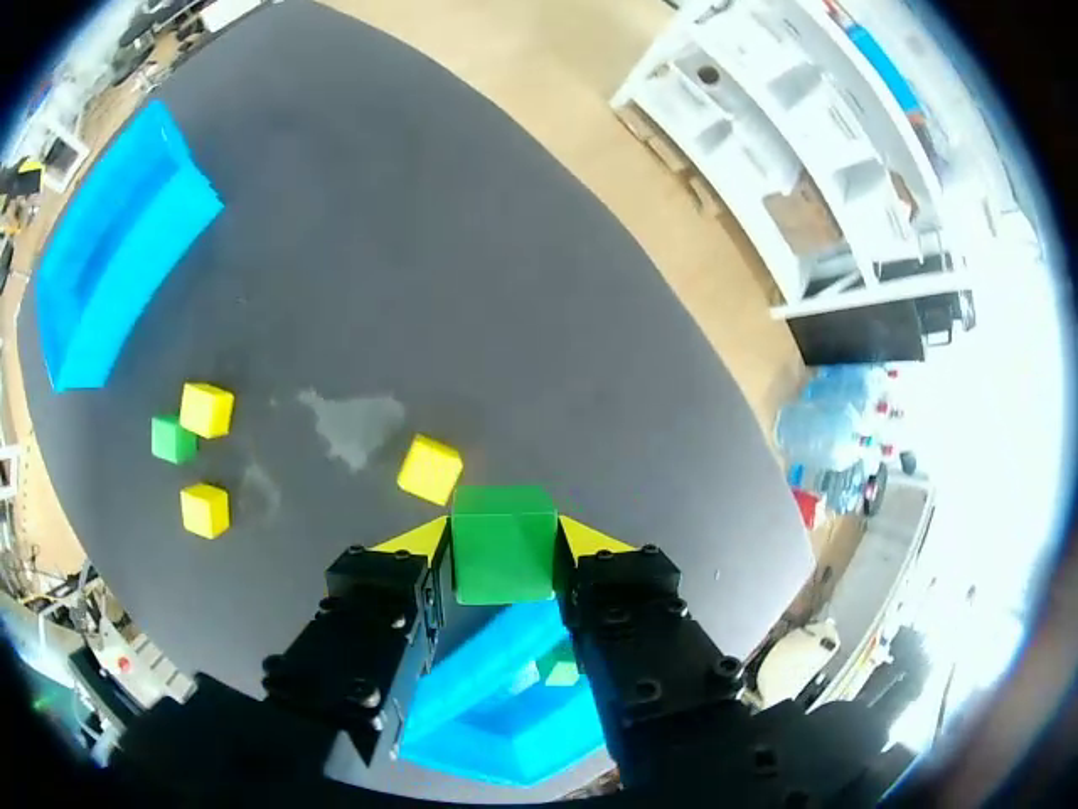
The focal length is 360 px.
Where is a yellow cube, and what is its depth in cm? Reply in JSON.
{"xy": [432, 467], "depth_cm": 20.2}
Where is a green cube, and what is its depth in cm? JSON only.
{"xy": [502, 526], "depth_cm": 9.7}
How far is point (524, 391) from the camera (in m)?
0.242
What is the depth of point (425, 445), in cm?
20.2
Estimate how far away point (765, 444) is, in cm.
28.9
